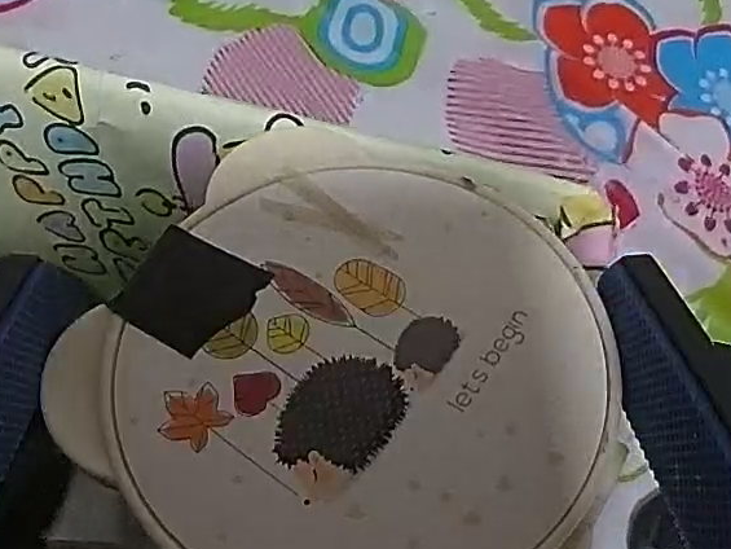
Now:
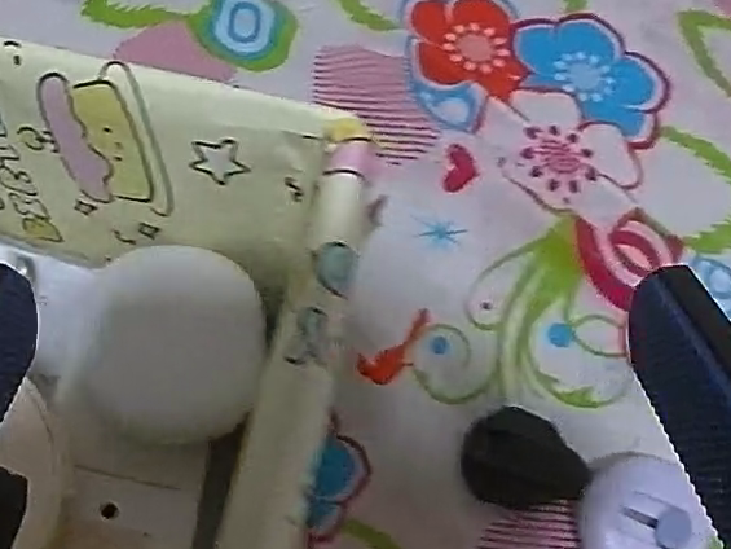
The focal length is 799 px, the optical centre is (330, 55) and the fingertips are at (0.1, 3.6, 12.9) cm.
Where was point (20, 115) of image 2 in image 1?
[142, 174]
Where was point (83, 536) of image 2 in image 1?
out of view
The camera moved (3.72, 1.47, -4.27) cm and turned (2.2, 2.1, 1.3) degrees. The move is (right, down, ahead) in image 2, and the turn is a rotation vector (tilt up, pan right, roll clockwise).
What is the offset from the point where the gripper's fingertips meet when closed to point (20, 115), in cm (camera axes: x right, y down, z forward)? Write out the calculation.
Match in image 1: (142, 174)
Lens distortion: large, but it has little effect on this depth
Corrected for the turn = (142, 174) rotated by (-2.2, -2.1, -1.3) degrees = (113, 211)
Shift in y = 211 − 115 = 96 px
Pixels from centre = 211 − 55 = 156 px
Depth = (focal length × move down − pixels from centre × move ahead) ÷ shift = (799 × 1.47 − 156 × (-4.27)) ÷ 96 = (1174.53 − (-666.12)) ÷ 96 = 1840.65 ÷ 96 = 19.2 cm
Right of the camera ≈ -7.9 cm
Down from the camera ≈ 1.5 cm
From the fingertips = (right, down, depth) − fingertips = (-7.9, 1.5, 19.2) − (0.1, 3.6, 12.9) = (-8.0, -2.1, 6.3) cm
Would the fingertips close on that exact spot? no
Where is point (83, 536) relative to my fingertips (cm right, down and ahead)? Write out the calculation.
Match in image 1: out of view, so can't triangulate
Estimated depth ≈ 16.2 cm
Right of the camera ≈ -6.0 cm
Down from the camera ≈ 11.7 cm
From the fingertips = (right, down, depth) − fingertips = (-6.0, 11.7, 16.2) − (0.1, 3.6, 12.9) = (-6.1, 8.1, 3.3) cm
Would the fingertips close on that exact spot? no
